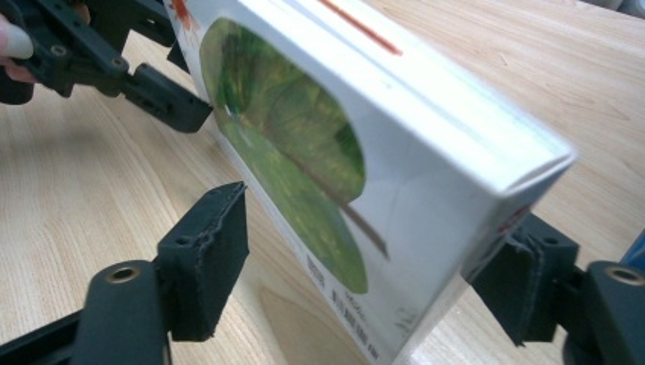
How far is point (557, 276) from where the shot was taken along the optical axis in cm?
6.9

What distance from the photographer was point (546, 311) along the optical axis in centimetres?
7.1

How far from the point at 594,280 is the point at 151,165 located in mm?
232

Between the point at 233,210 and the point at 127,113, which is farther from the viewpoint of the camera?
the point at 127,113

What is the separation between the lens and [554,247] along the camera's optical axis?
67 millimetres

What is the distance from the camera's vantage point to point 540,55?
0.996ft

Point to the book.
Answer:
[343,152]

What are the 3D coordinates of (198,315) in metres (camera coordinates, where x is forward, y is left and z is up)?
(0.071, 0.027, -0.029)

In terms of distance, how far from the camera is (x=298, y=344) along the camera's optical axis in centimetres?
14.8

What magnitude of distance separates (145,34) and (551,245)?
0.231 m

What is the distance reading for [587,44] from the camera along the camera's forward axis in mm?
314

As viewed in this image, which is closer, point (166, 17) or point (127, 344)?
point (127, 344)

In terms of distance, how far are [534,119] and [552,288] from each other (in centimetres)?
21.9

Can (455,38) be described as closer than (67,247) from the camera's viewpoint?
No

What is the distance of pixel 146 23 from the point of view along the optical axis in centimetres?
19.8

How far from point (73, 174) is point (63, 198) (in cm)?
2.0

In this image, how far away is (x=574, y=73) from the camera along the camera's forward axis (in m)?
0.284

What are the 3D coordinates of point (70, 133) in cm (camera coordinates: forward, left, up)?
(24.4, 18.7, 3.7)
